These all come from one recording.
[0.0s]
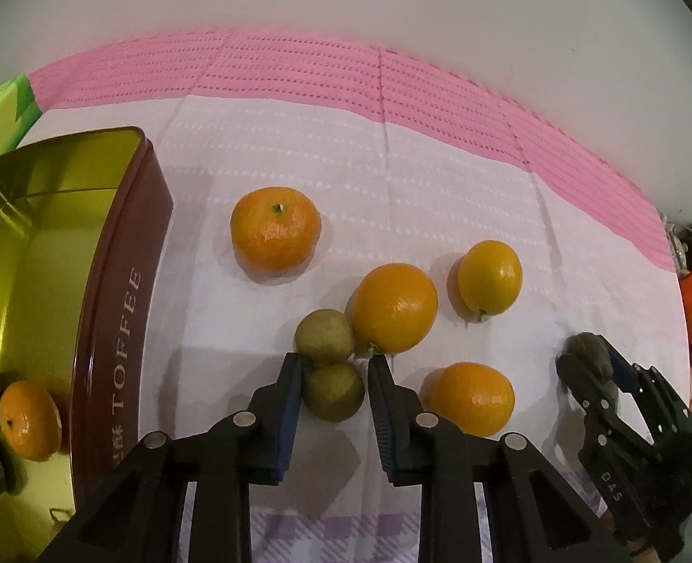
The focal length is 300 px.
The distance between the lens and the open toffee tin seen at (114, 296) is 85 millimeters.
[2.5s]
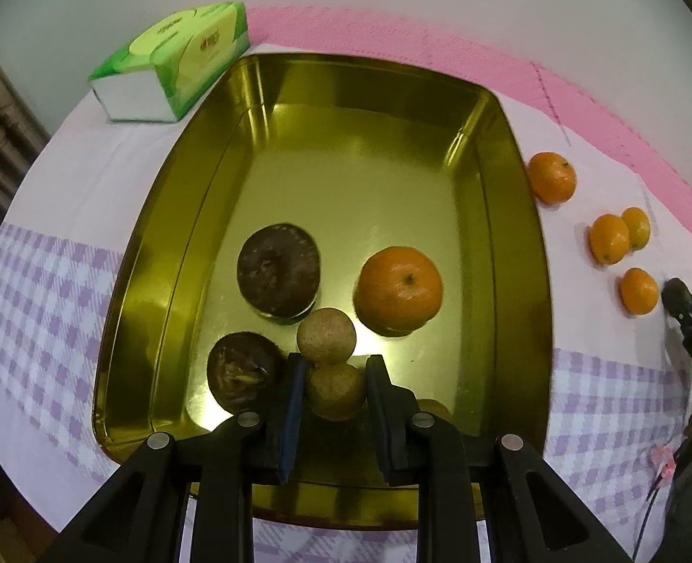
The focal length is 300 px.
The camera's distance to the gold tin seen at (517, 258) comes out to 132 millimeters.
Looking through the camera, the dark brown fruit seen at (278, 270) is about 120 millimeters away.
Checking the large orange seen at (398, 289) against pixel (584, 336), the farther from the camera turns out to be pixel (584, 336).
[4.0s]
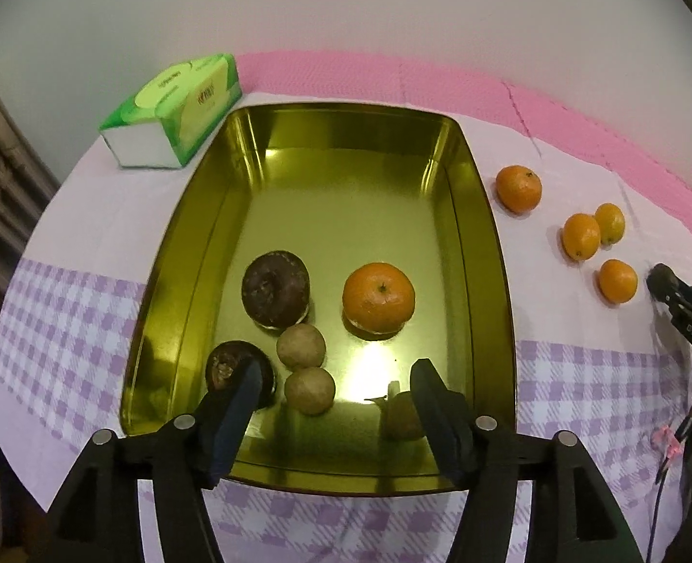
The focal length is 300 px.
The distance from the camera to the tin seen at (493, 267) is 142 millimeters.
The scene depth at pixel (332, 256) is 188 millimeters.
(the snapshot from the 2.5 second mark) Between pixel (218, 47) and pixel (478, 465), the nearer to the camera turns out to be pixel (478, 465).
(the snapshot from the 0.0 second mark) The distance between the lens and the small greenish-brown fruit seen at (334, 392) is 105 millimeters.
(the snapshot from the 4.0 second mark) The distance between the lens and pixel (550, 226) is 211 millimeters.
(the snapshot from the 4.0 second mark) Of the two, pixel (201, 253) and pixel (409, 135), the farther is pixel (409, 135).
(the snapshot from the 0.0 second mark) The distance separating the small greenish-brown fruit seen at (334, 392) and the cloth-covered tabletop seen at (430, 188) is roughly 141 millimeters.
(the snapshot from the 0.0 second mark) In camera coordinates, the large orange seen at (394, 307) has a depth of 111 millimeters.
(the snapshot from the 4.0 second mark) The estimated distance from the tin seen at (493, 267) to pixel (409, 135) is 131 millimeters.
